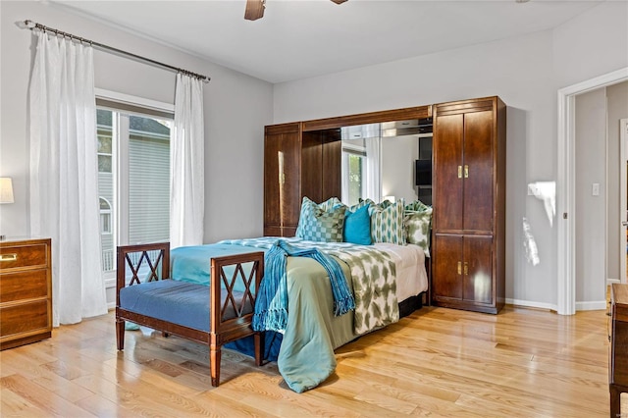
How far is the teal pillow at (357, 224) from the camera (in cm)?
413.3
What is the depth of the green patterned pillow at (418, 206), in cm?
466.2
